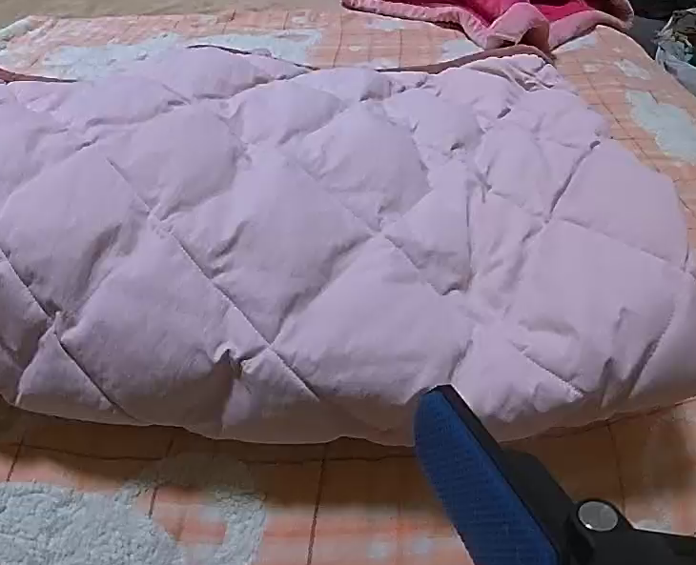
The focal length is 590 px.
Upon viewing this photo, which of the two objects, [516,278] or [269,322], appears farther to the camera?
[516,278]

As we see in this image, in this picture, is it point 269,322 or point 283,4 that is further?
point 283,4

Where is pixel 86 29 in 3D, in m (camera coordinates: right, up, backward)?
(-0.374, 0.379, -0.745)

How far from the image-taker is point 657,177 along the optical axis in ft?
0.921

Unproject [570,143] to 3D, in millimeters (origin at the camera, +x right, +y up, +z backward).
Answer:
(137, 77, -327)

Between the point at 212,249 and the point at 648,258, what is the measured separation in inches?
7.88

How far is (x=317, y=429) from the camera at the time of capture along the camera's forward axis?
9.41 inches

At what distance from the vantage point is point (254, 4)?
84.2cm

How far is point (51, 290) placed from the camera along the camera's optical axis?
0.230m

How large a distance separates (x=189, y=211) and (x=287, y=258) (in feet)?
0.171

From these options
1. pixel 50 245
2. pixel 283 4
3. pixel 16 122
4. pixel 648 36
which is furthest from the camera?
pixel 648 36

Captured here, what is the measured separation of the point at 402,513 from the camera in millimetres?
263

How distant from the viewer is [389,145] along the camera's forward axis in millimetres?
307

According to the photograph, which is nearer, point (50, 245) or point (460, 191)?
point (50, 245)

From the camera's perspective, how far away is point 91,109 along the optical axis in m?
0.306

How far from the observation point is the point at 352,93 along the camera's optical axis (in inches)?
13.98

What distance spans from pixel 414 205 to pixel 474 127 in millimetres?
89

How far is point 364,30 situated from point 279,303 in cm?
61.1

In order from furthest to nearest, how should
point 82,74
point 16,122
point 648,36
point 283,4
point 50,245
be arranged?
1. point 648,36
2. point 283,4
3. point 82,74
4. point 16,122
5. point 50,245

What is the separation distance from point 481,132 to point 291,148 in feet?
0.396

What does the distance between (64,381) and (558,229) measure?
0.241 m

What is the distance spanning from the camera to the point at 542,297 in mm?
252

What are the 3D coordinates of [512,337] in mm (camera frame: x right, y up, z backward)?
(72, -24, -246)
